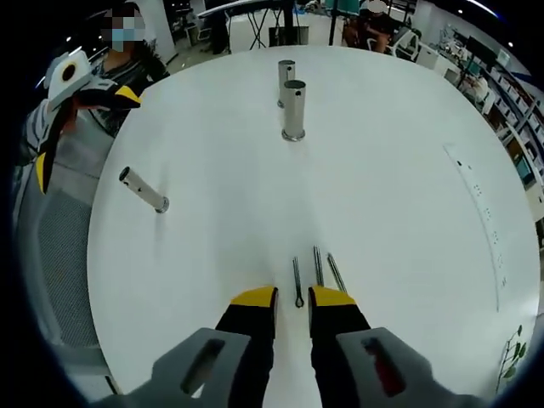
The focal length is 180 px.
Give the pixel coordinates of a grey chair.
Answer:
[59, 246]

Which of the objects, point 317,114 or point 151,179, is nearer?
point 151,179

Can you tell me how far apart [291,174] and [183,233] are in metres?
0.114

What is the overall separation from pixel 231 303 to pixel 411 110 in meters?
0.366

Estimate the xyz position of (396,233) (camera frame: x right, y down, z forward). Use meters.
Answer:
(0.102, 0.023, 0.139)

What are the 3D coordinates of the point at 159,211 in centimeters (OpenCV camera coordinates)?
(-12.8, 0.4, 15.4)

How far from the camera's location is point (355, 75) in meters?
0.266

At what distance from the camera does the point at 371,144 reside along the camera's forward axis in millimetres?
182

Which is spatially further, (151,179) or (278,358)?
(151,179)

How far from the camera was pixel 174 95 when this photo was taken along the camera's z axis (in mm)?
258

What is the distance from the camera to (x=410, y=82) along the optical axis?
0.282 metres

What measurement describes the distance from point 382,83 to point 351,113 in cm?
17.0

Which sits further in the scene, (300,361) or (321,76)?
(321,76)

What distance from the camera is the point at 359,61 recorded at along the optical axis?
0.309 m

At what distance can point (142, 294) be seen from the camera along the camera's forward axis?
0.388 feet

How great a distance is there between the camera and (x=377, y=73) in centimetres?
28.2

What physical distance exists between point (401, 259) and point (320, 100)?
0.724 feet

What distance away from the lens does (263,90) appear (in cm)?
23.3
